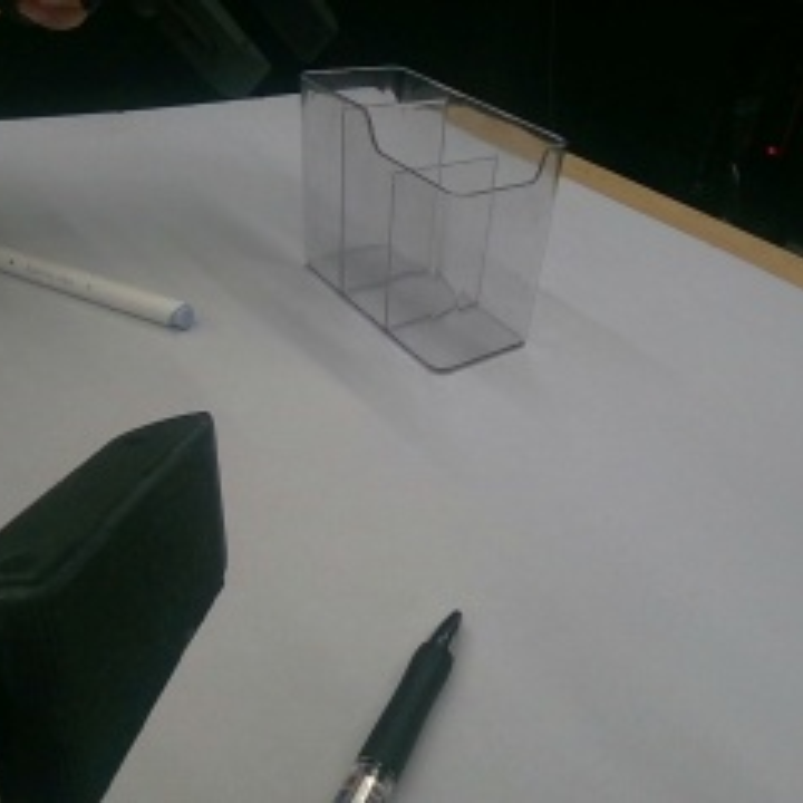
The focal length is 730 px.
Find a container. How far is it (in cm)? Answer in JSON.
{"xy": [403, 272], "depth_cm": 32.7}
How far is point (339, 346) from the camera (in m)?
0.346
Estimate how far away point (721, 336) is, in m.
0.395
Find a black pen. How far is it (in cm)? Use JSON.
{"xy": [389, 744], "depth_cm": 18.5}
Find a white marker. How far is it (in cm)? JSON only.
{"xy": [102, 292], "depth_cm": 34.4}
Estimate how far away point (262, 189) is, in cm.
48.6
